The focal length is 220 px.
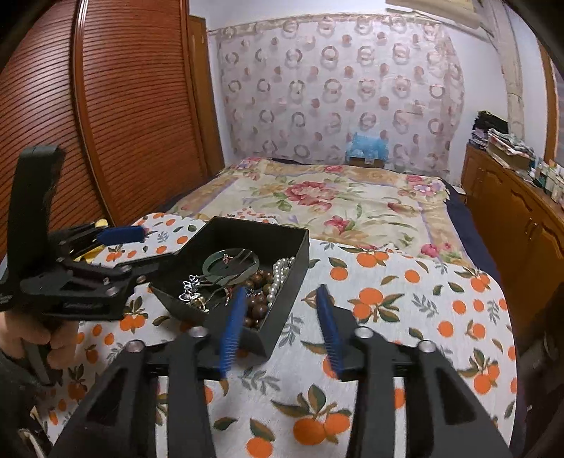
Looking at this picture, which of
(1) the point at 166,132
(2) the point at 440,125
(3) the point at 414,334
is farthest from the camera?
(2) the point at 440,125

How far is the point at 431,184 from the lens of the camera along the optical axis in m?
1.030

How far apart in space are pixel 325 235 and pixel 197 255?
571 millimetres

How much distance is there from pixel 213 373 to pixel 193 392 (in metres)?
0.013

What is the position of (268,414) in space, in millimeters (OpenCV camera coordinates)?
(-10, 146, 134)

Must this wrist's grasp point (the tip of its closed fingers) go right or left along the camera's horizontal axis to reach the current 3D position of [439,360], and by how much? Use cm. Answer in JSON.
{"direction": "right", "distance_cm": 5.5}

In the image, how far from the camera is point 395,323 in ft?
0.615

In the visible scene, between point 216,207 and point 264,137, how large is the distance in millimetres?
1390

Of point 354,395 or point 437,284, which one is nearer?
point 354,395

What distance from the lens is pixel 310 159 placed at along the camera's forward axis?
79.38 inches

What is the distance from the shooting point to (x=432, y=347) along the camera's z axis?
0.060 m

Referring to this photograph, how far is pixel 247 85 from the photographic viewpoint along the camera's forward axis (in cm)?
172.6

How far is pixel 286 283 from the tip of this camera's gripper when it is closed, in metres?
0.051

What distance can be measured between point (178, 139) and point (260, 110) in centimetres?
113.7

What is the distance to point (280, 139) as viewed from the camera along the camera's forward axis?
1.989 m

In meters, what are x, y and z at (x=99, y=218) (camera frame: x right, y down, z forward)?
(-0.795, -0.082, 0.700)

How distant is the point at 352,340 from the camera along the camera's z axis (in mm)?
72

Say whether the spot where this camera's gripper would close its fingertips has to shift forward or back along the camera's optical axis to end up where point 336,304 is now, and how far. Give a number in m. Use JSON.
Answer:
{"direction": "forward", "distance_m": 0.089}

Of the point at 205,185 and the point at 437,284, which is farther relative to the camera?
the point at 205,185

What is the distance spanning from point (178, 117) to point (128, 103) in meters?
0.354

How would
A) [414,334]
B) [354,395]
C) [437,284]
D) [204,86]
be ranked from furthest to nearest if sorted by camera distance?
[204,86], [437,284], [414,334], [354,395]

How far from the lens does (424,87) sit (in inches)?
46.69

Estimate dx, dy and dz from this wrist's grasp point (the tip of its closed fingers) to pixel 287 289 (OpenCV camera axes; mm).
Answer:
(4, 9, 58)

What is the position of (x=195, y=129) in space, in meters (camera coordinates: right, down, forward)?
(-0.522, -0.662, 1.134)

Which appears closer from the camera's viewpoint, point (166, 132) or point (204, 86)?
point (166, 132)

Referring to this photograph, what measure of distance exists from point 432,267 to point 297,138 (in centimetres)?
196.6

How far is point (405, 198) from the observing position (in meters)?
0.958
